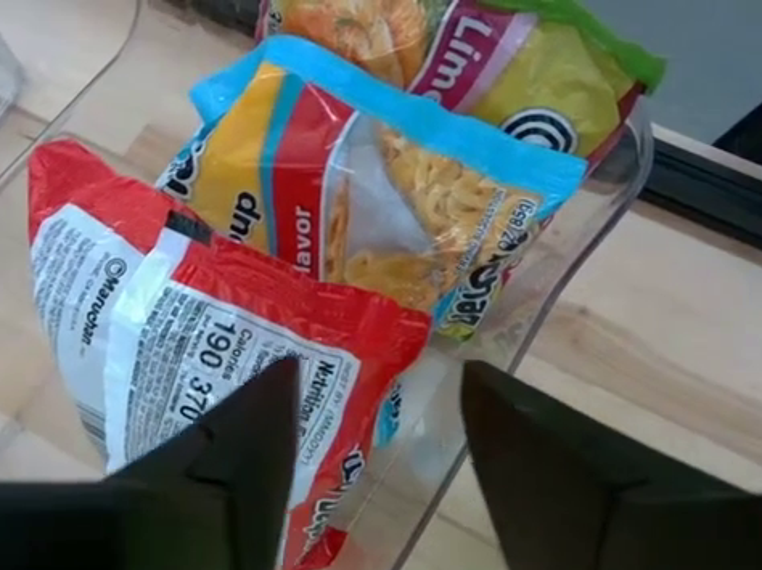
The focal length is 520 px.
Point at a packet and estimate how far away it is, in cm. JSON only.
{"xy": [203, 310], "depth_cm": 12.5}
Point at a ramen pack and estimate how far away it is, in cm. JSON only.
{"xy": [357, 182], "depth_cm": 13.9}
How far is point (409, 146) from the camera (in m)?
0.138
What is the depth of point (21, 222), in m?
0.257
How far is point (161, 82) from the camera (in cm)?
27.9
